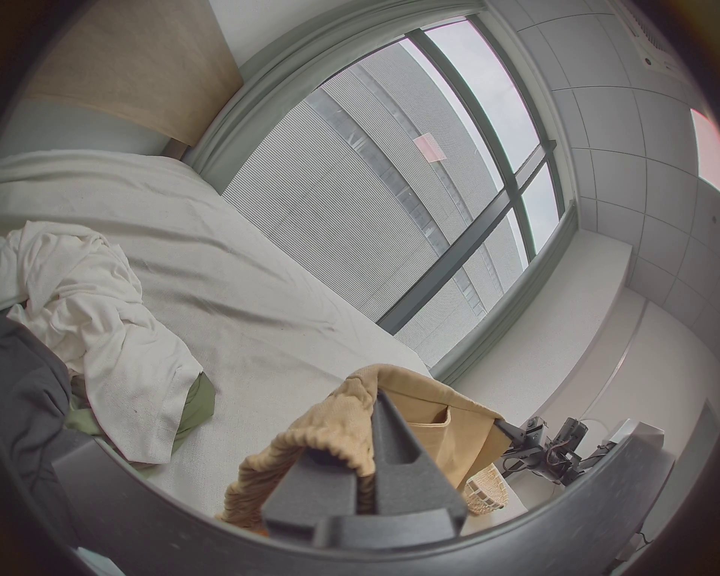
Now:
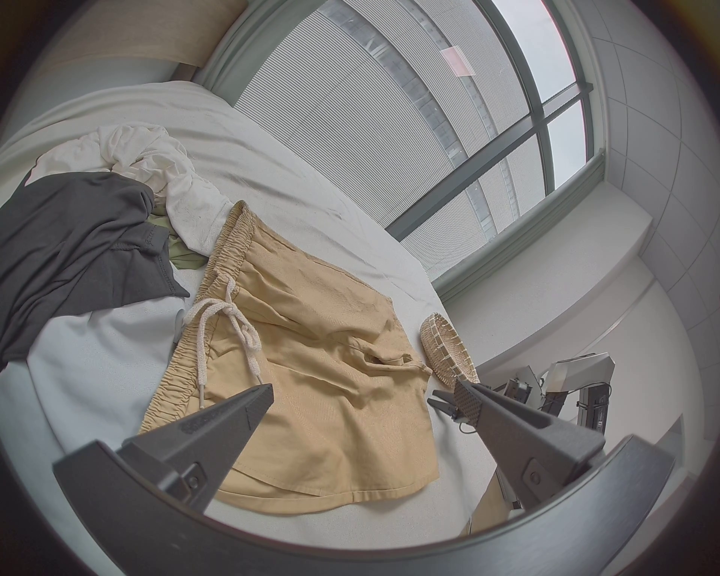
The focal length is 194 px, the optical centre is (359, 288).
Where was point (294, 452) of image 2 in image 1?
out of view
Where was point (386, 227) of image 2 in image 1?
[378, 320]
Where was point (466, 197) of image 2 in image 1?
[453, 283]
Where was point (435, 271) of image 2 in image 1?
[433, 357]
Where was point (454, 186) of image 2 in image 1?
[443, 273]
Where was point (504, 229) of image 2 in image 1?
[494, 306]
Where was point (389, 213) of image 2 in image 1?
[380, 305]
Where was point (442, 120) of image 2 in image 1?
[426, 209]
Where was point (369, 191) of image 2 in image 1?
[359, 286]
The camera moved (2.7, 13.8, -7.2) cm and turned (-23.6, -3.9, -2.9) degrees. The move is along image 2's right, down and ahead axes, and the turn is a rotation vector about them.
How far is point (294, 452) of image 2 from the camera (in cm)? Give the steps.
Match in image 1: out of view, so can't triangulate
Depth ≈ 14.9 cm
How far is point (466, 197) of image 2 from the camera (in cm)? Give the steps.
Match in image 1: (453, 283)
Lens distortion: too large to triangulate
Depth ≈ 128.8 cm
